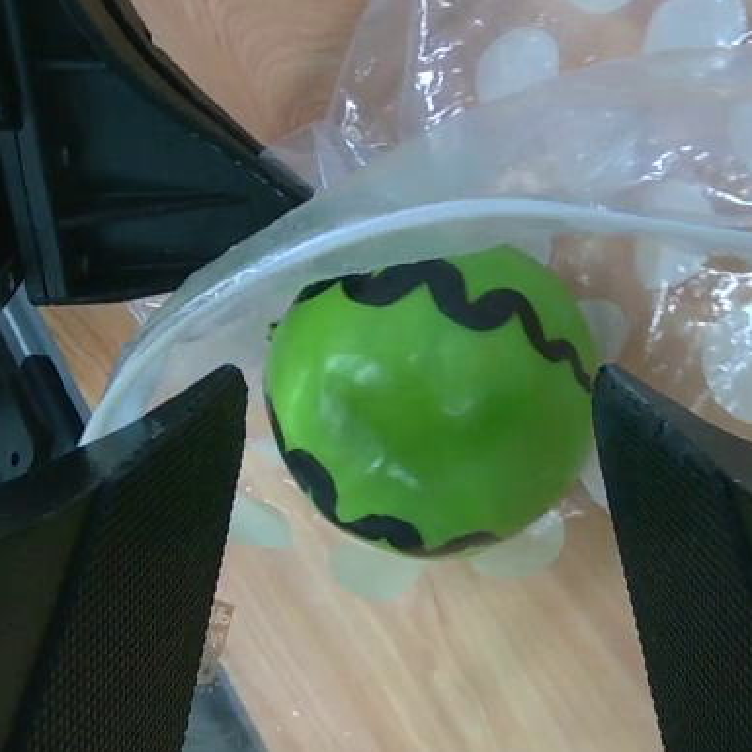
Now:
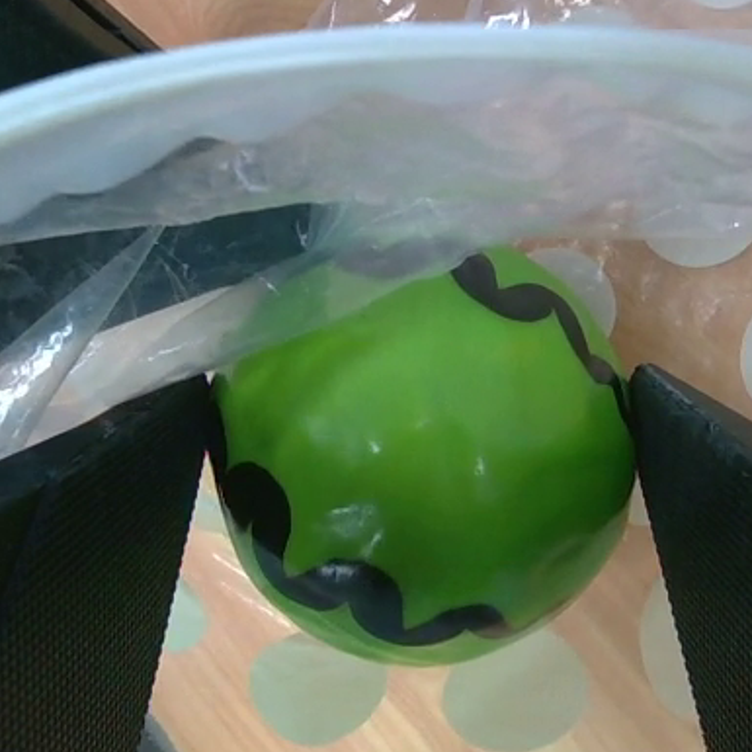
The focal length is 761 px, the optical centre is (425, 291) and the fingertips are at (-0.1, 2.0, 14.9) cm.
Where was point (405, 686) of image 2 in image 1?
[435, 568]
